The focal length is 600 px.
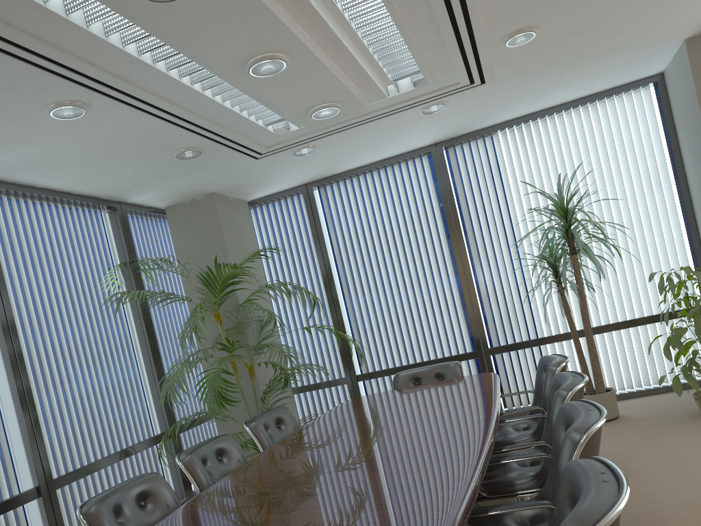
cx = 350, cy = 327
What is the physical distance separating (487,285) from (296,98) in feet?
11.3

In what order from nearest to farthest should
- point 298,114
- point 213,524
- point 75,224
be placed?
point 213,524 < point 298,114 < point 75,224

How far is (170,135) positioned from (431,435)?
2.92m

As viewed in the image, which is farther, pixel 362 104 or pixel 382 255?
pixel 382 255

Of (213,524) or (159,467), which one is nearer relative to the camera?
(213,524)

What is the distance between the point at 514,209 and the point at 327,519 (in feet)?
16.2

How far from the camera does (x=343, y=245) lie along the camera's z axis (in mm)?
6914

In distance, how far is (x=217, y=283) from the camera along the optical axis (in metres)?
5.41

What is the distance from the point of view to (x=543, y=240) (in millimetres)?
5739

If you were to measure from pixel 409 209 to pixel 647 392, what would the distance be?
10.2 ft

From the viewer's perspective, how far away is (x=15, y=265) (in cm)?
468

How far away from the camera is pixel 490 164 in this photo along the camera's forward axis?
21.1 feet

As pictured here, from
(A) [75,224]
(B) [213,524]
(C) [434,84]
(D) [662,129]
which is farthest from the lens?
(D) [662,129]

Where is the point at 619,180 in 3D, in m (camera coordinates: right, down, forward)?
(2.70, -1.47, 6.05)

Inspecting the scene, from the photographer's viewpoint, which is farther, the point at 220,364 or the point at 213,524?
the point at 220,364

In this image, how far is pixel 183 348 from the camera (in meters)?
5.67

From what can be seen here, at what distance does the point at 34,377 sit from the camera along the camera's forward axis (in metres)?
4.63

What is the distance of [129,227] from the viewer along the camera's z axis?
19.3ft

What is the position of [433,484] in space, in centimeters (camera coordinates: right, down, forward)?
(32, 60, 231)

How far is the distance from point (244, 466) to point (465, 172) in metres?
4.28

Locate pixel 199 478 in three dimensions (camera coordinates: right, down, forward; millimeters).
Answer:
(-916, 917, 3663)

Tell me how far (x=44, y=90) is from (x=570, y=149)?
486 cm

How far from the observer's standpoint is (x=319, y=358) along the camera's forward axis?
7.14m
